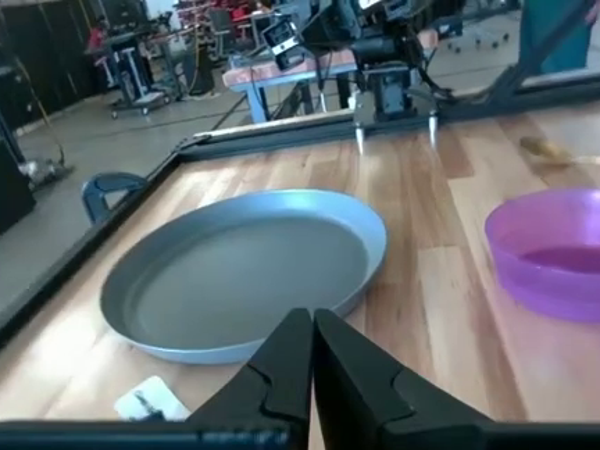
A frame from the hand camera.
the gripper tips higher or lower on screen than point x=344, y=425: higher
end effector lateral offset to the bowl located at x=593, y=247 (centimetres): right 23
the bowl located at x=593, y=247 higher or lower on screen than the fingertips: higher
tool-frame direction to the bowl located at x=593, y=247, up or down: down
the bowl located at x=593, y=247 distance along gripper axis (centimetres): 23
